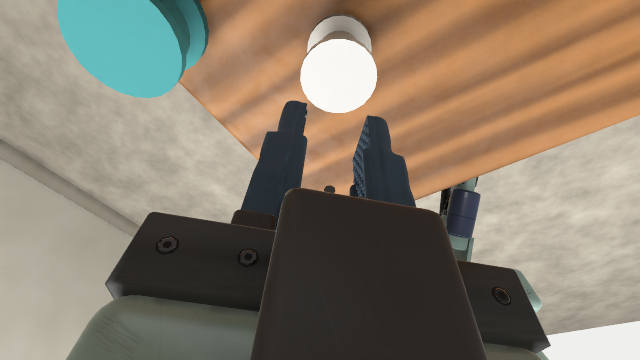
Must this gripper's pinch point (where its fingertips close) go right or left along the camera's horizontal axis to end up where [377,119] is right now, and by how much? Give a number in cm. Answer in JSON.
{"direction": "right", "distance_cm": 2.1}

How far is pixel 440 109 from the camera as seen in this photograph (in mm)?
326

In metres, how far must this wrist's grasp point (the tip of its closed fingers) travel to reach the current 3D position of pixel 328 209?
0.107

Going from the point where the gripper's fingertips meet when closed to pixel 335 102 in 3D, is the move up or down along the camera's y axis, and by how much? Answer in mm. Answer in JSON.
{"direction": "up", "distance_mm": 40}

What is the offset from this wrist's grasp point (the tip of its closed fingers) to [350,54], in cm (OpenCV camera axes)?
(1.7, -6.8, 6.8)

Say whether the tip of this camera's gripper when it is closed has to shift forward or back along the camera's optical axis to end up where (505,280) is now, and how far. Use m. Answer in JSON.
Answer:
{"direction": "back", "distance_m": 0.079}

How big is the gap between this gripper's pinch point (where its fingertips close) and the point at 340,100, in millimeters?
103

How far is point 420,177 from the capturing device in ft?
1.285

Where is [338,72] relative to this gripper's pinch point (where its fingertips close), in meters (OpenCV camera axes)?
(0.008, -0.058, 0.078)

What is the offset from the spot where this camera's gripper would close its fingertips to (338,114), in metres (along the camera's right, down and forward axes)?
(0.015, -0.048, 0.181)

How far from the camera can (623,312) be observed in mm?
2134

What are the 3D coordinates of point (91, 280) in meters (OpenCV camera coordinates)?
(-1.114, 0.490, 1.480)

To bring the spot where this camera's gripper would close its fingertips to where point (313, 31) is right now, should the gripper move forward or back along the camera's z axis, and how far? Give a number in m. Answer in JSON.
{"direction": "forward", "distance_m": 0.117}

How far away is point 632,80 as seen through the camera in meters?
0.294

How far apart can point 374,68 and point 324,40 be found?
0.043m

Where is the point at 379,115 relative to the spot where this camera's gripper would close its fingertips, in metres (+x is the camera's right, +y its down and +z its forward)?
(0.060, -0.047, 0.179)

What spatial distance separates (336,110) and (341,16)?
3.30 inches

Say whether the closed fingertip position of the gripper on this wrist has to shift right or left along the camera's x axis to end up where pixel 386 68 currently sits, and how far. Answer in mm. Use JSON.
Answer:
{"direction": "right", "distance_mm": 60}

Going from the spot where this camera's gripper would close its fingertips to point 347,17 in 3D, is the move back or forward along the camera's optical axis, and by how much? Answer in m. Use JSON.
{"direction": "forward", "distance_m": 0.108}

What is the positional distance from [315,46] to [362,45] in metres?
0.034
